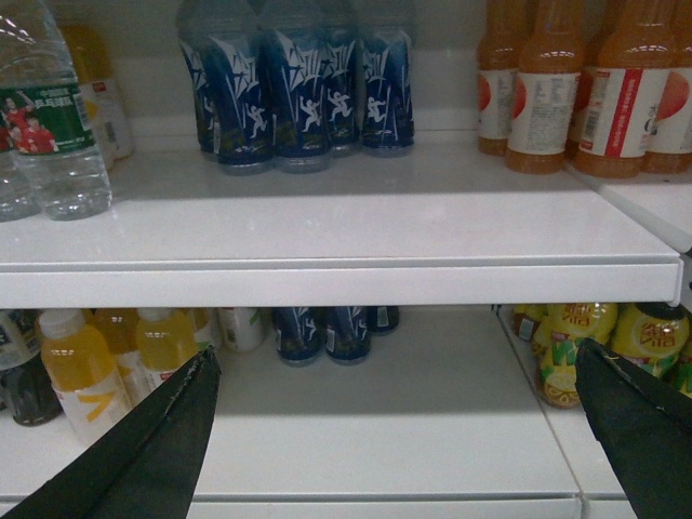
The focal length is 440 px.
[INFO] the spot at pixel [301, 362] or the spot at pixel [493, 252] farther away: the spot at pixel [301, 362]
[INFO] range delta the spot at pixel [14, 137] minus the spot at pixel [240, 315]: -28.3 centimetres
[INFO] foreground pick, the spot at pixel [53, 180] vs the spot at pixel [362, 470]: the spot at pixel [53, 180]
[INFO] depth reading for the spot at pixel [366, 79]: 52.4 centimetres
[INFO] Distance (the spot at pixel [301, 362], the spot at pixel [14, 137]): 43.2 centimetres
